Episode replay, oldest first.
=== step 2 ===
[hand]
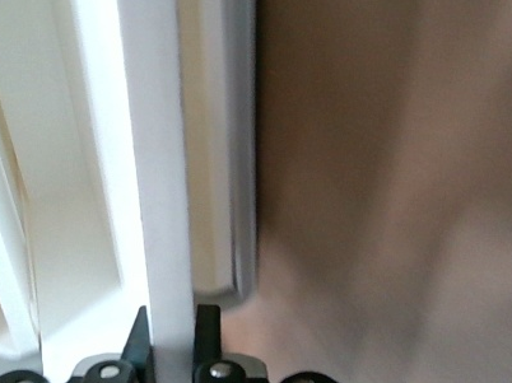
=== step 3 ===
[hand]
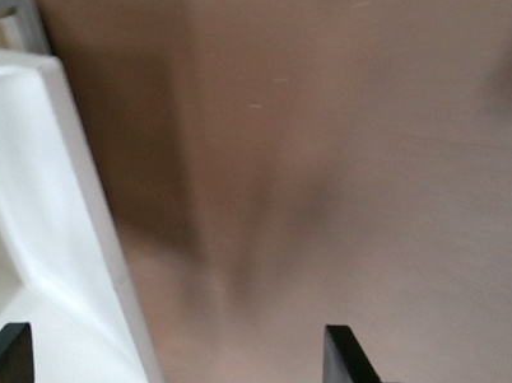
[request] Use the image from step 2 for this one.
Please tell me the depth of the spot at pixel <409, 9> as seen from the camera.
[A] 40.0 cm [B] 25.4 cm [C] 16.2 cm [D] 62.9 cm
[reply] C
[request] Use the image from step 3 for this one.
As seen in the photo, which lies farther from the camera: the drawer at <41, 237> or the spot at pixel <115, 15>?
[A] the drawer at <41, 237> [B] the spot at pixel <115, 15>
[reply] A
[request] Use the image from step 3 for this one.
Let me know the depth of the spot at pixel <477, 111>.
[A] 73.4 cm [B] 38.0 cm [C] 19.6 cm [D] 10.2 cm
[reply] C
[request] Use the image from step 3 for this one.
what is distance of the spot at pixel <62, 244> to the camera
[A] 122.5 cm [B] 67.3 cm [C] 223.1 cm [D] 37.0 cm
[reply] D
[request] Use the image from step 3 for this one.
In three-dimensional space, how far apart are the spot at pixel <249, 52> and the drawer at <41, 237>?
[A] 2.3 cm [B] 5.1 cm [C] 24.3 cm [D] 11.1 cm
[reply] C
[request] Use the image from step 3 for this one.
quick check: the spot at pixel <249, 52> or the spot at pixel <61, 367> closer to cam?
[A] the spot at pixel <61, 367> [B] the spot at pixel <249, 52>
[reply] B
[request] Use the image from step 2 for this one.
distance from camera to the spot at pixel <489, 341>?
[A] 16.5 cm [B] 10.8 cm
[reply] A
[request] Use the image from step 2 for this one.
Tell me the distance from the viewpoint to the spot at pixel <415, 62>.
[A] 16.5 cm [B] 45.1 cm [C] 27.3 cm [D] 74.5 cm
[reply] A
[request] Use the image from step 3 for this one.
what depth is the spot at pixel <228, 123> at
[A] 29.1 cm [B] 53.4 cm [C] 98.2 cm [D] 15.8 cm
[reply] A
